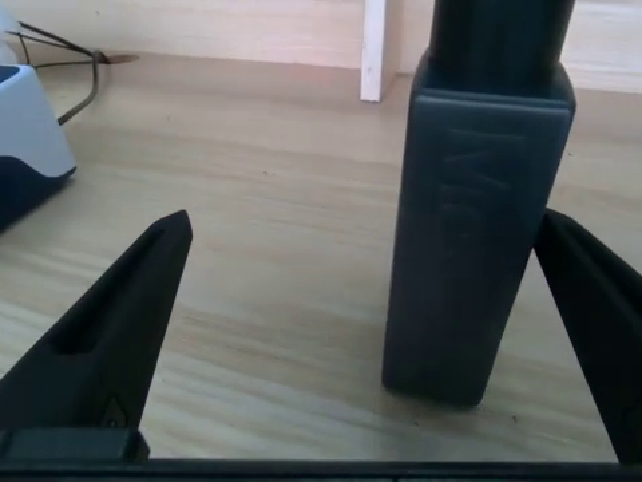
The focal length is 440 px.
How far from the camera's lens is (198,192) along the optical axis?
269mm

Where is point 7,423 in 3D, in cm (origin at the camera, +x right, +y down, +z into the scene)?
(-4.5, 2.6, 6.4)

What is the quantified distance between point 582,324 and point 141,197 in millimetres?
241

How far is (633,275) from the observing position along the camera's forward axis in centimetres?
8.9

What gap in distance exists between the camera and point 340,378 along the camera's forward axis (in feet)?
0.510

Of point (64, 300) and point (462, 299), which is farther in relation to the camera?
point (64, 300)

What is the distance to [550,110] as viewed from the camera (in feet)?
0.282

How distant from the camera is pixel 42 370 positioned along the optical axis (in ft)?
0.238

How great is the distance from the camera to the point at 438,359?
13.2 centimetres

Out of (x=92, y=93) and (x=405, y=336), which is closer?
(x=405, y=336)

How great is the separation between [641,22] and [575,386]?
36.6 centimetres

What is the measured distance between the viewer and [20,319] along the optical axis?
188 mm

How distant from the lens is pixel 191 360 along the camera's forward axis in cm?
16.5

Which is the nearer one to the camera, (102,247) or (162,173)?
(102,247)

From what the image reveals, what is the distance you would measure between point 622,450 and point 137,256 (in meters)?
0.107

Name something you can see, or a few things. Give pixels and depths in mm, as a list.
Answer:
- dark grey bottle (478,229): 103 mm

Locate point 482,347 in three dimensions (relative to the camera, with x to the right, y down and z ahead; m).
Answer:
(0.046, 0.031, 0.125)

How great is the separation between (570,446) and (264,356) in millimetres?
104
